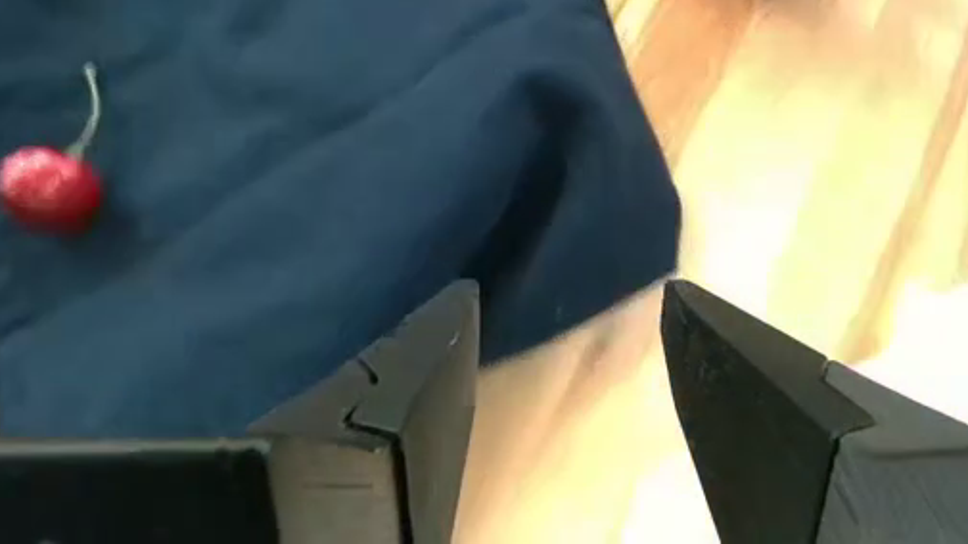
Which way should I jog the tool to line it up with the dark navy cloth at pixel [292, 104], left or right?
It's left for the dark navy cloth at pixel [292, 104].

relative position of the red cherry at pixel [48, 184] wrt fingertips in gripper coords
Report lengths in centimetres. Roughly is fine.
The fingertips need to go 14 centimetres to the left, 0 centimetres up and 6 centimetres forward.

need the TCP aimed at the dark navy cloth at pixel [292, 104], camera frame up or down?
Up, in its own frame.

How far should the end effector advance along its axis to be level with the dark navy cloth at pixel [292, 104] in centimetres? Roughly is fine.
Estimated 9 centimetres.

